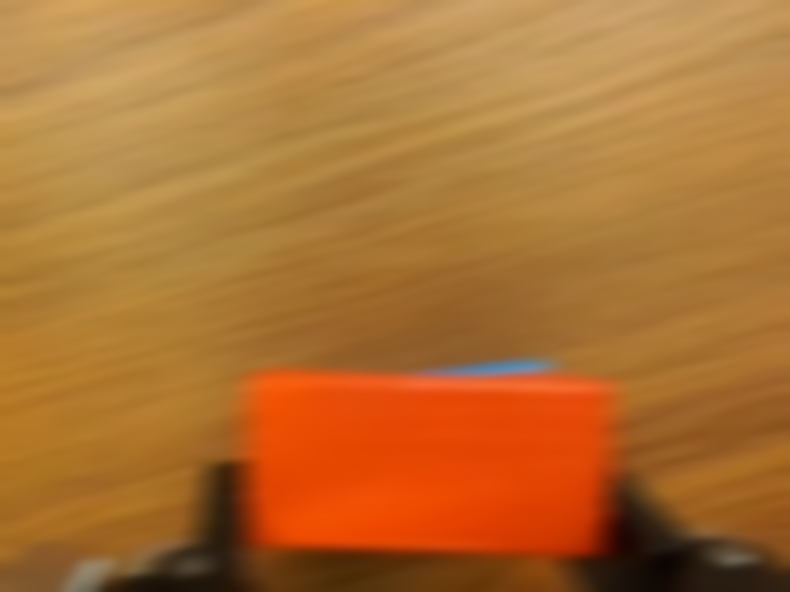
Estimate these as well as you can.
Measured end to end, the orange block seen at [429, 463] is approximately 2.5 inches.
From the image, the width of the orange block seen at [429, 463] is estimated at 1.2 inches.
